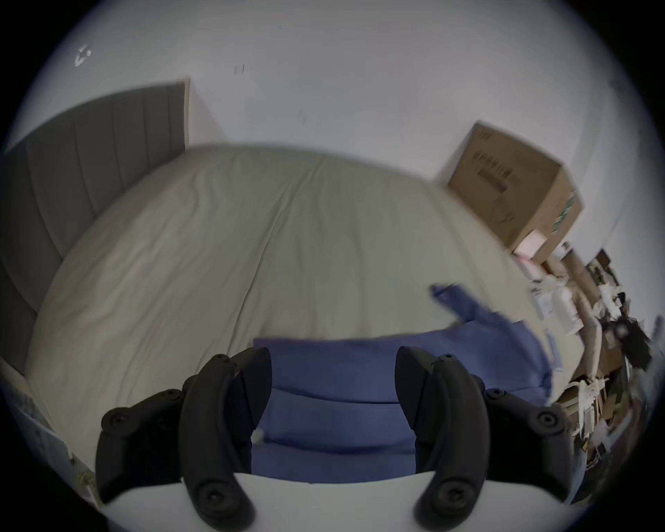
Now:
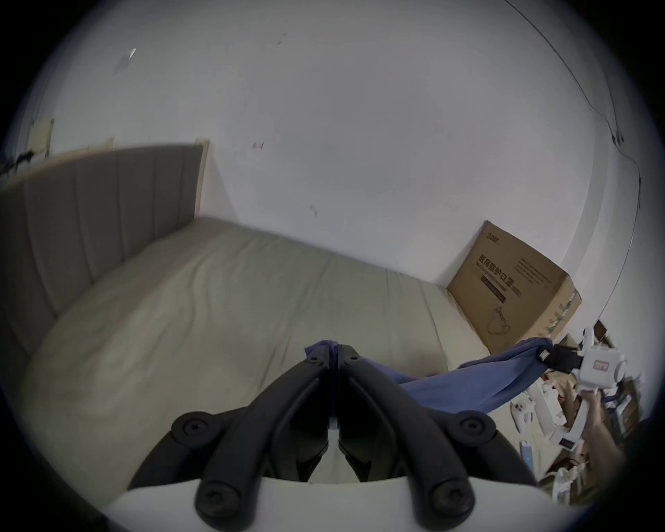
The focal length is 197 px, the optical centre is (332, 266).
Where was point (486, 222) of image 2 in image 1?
[477, 124]
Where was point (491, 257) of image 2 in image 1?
[486, 153]
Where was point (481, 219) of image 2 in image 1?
[473, 120]
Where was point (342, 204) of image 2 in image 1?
[330, 106]
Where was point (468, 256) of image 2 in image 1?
[464, 154]
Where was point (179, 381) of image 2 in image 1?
[184, 248]
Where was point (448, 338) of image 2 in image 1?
[453, 218]
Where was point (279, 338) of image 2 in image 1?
[285, 202]
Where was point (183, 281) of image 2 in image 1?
[183, 183]
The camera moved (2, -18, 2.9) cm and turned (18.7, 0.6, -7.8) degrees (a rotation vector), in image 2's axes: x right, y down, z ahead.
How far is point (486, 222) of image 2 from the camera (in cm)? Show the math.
In image 1: (477, 124)
Lens distortion: too large to triangulate
Depth by eye ≈ 89.8 cm
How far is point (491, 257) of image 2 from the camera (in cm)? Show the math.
In image 1: (486, 153)
Lens distortion: too large to triangulate
Depth by eye ≈ 82.0 cm
